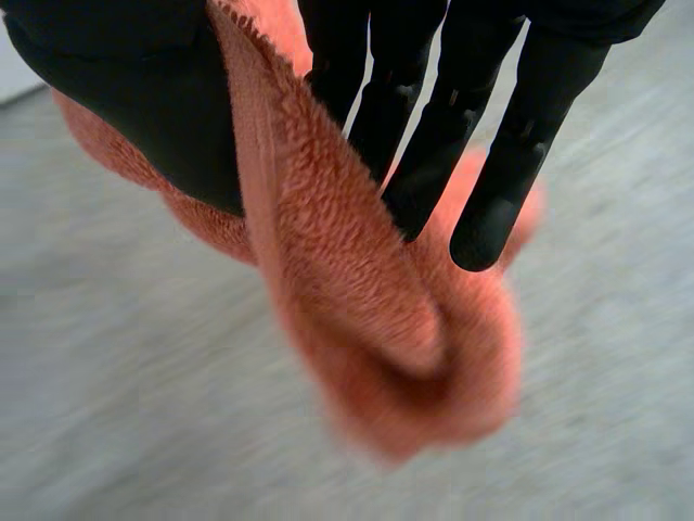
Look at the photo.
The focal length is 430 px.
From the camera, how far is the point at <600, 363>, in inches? 21 in.
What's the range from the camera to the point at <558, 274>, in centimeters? 58 cm.
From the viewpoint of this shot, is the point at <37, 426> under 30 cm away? Nope.
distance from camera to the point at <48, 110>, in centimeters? 74 cm.
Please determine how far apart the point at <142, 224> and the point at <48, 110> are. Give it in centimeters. 32 cm.
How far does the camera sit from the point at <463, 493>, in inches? 18 in.
